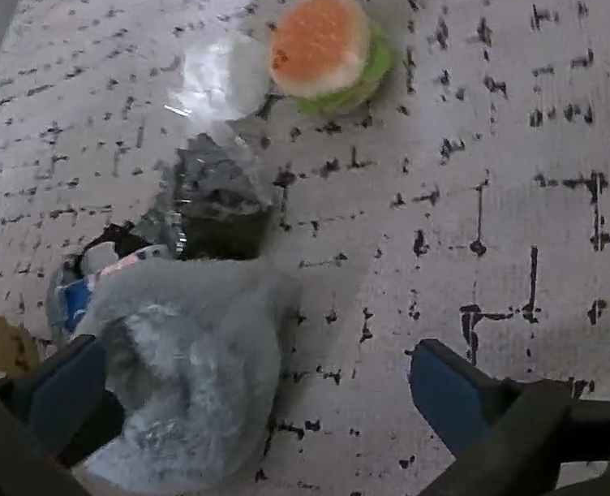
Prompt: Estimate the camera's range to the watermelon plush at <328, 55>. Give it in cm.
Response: roughly 23.8 cm

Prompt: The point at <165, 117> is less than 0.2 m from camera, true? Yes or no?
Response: no

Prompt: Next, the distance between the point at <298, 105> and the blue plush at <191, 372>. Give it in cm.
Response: roughly 12.5 cm

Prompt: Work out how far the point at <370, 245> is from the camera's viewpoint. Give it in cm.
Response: roughly 22.7 cm

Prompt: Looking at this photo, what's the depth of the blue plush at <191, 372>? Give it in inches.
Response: roughly 7.7 in

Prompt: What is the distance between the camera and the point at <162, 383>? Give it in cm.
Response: roughly 19.7 cm

